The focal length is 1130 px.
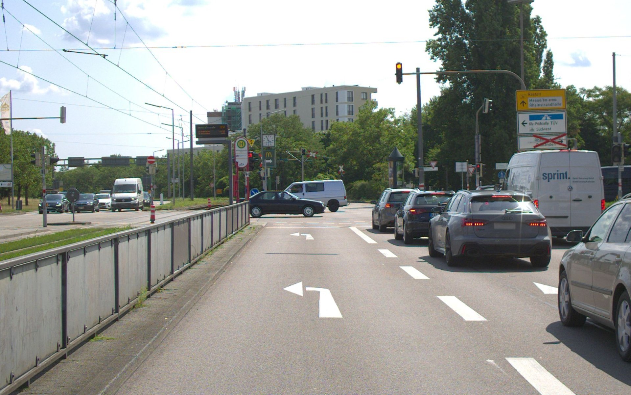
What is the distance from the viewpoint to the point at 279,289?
1629cm

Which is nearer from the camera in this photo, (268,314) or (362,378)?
(362,378)

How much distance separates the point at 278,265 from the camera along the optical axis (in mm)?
21139

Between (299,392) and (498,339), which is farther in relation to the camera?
(498,339)

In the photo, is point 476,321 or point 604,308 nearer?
point 604,308

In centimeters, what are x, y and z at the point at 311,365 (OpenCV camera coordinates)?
(-1, 145, 957)

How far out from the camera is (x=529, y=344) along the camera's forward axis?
11004 mm

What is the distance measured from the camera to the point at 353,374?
9141 mm

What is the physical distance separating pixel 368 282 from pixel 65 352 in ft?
30.1

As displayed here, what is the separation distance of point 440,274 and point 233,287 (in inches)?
159

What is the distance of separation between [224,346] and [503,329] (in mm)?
3171

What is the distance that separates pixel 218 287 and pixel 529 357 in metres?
7.26

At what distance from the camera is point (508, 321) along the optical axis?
12.7 metres

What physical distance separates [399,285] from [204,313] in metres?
4.53

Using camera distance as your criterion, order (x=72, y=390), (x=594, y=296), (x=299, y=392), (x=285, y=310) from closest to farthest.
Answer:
(x=72, y=390) < (x=299, y=392) < (x=594, y=296) < (x=285, y=310)

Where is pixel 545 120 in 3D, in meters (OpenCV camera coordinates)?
(9.78, -3.05, 47.54)

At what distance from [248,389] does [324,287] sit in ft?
26.6

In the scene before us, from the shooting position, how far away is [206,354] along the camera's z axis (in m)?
10.1

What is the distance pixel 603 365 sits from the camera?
9.63 meters

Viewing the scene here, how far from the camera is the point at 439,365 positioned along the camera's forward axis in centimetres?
967

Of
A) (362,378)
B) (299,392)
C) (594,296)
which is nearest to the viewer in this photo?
(299,392)

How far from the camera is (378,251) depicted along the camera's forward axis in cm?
2506

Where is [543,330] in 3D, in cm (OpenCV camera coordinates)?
(244, 144, 1194)
